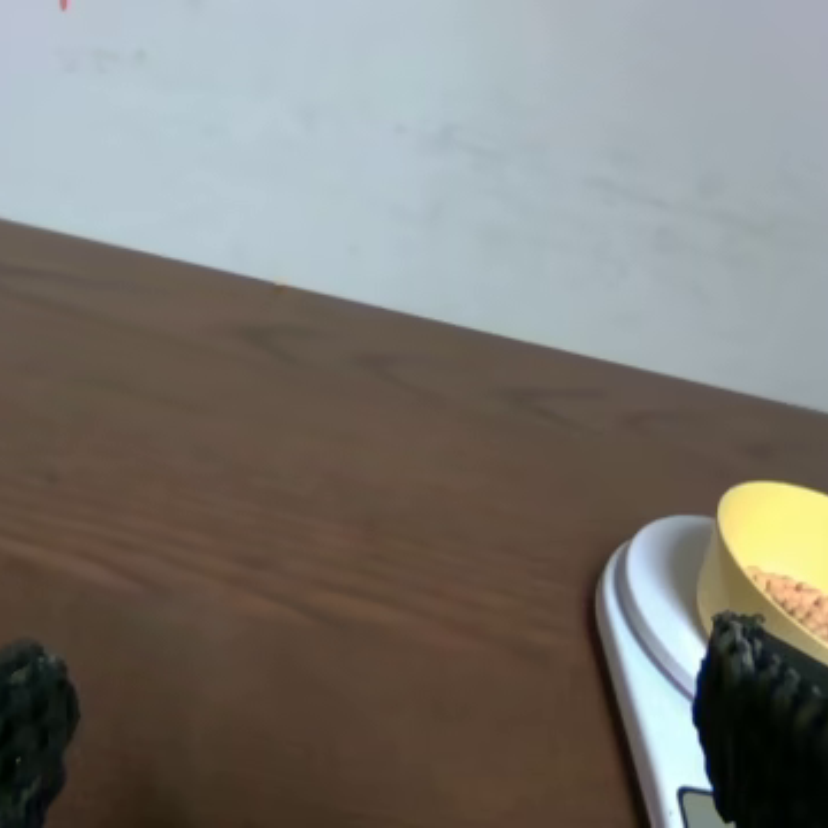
<question>tcp to the white scale seen at (652, 635) along the approach axis, how far</question>
<answer>The along-axis distance from the fingertips to the white scale seen at (652, 635) works out to 168mm.</answer>
<question>From the jaws, how far left or right is the white scale seen at (652, 635)?</question>
<answer>The left/right displacement of the white scale seen at (652, 635) relative to the tool tip is 111mm to the right.</answer>
<question>Quick one: is the pale-yellow bowl seen at (796, 532) leftward of the tool tip?</question>
<answer>No</answer>
<question>how far forward must the claw go to be level with the pale-yellow bowl seen at (796, 532)</question>
<answer>The forward offset of the pale-yellow bowl seen at (796, 532) from the gripper's fingertips along the gripper's axis is 223mm.</answer>
